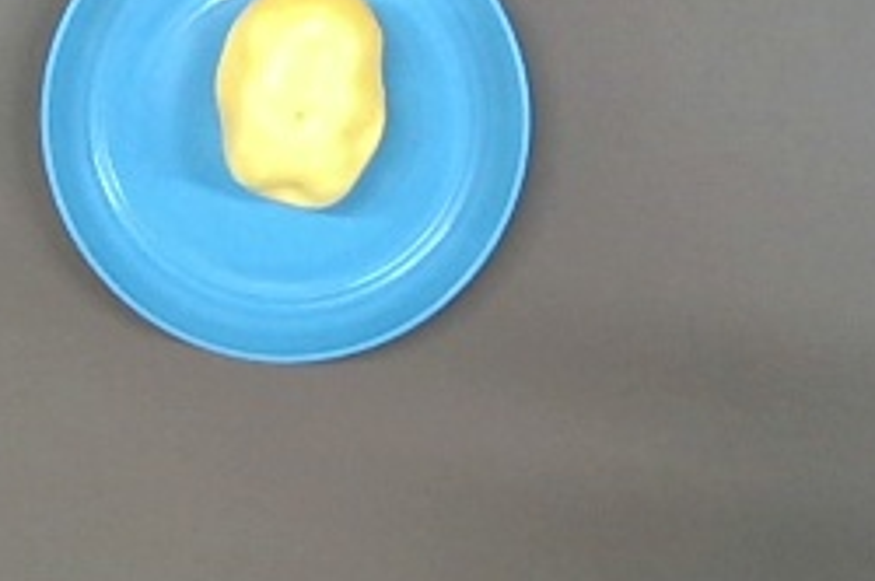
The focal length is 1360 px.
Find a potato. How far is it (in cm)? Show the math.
Location: (299, 92)
Edge pixels: (215, 92), (386, 92)
Size in the image = 386 - 215 = 171 px
True size ~ 6.7 cm
Distance = focal length * true size / size in the image = 1360 * 6.7 / 171 = 53.3 cm
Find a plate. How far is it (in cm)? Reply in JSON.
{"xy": [120, 110], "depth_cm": 56.3}
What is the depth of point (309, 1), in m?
0.523
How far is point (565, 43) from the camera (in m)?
0.578
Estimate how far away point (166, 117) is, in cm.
56.7
